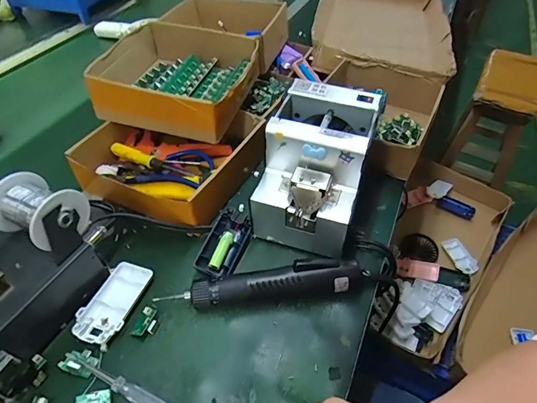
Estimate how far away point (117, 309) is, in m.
0.42
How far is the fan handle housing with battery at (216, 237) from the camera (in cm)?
47.8
